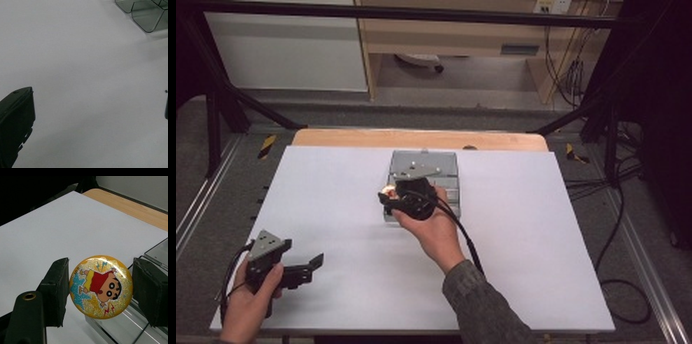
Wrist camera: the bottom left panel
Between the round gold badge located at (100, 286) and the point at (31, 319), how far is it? 5 cm
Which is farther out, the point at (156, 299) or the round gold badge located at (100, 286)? the round gold badge located at (100, 286)
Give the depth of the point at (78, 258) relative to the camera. 29 cm
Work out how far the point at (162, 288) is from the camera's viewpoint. 7 cm
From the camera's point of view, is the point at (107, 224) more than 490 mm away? nope
